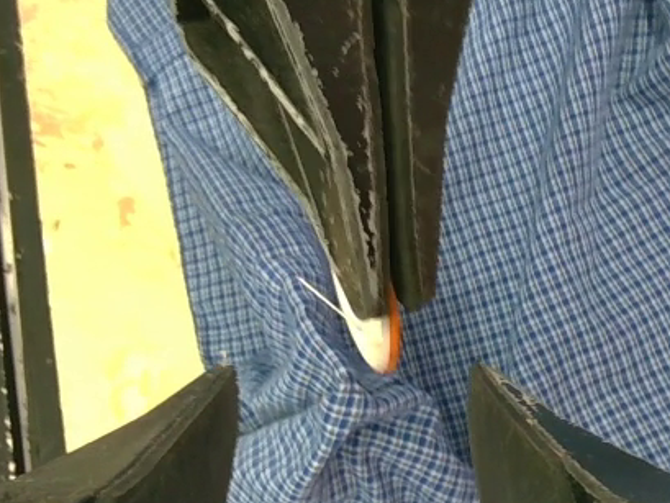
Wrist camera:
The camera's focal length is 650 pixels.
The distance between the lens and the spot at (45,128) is 485mm.
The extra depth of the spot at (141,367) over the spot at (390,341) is 281mm.
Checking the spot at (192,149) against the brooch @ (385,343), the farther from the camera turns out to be the spot at (192,149).
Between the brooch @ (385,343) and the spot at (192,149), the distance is 287mm.
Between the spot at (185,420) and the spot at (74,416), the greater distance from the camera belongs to the spot at (74,416).
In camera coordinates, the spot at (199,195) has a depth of 378mm.
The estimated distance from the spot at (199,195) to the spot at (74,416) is 180mm.
